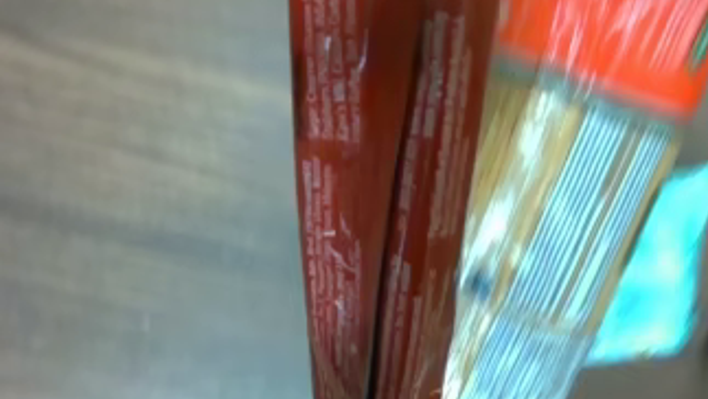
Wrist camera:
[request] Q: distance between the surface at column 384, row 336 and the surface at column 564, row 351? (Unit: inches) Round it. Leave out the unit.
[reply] 8
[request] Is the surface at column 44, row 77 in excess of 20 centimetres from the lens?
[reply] Yes
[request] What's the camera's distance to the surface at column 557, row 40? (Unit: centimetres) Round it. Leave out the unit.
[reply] 23
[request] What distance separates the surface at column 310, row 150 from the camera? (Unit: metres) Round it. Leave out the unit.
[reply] 0.08
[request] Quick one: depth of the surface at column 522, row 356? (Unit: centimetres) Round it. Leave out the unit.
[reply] 26
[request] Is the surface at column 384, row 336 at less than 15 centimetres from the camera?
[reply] Yes
